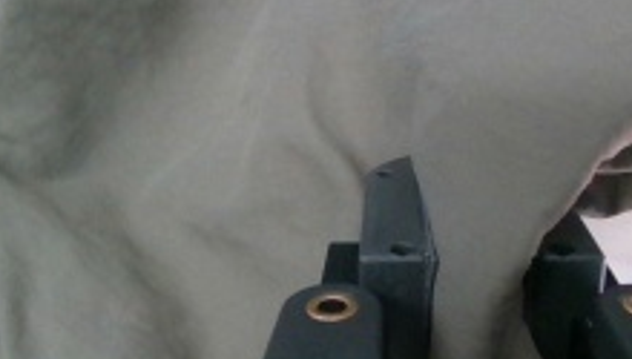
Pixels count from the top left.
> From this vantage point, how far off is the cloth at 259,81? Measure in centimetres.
16 cm
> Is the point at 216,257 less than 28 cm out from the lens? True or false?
true
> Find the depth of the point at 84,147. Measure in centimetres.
17 cm
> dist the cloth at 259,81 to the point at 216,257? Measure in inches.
2 in
